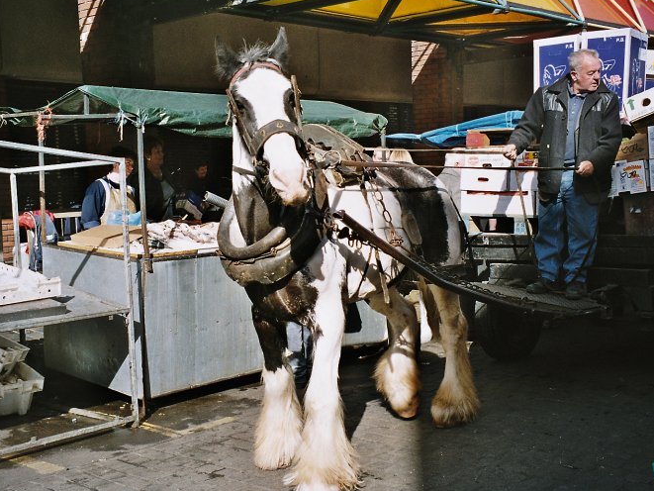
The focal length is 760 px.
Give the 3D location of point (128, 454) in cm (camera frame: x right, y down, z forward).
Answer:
(-136, 143, 521)

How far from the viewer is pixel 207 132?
7298mm

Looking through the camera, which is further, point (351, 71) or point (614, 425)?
point (351, 71)

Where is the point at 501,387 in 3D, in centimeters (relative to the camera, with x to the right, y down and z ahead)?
(149, 122, 659)

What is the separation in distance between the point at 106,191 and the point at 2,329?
3052mm

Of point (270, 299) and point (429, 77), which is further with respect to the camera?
point (429, 77)

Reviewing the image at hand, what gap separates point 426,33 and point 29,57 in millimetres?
6881

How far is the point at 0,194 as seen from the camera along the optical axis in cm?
957

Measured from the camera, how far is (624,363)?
7280mm

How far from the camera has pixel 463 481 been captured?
4.63 metres

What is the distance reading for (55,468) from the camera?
16.4ft

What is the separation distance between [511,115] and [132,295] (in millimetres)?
6120

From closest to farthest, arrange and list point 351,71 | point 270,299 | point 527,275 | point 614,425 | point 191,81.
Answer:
point 270,299
point 614,425
point 527,275
point 191,81
point 351,71

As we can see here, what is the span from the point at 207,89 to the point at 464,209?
571 cm

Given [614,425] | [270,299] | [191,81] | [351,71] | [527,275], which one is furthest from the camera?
[351,71]

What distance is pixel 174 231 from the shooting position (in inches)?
269

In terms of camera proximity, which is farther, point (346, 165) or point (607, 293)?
point (607, 293)

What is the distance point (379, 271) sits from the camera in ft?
16.8

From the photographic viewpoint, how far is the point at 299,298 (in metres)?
4.47

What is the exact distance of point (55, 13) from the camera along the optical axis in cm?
989

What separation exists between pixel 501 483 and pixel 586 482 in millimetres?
497

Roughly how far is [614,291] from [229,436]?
332 centimetres

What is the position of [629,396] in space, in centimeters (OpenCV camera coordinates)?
(244, 122, 623)
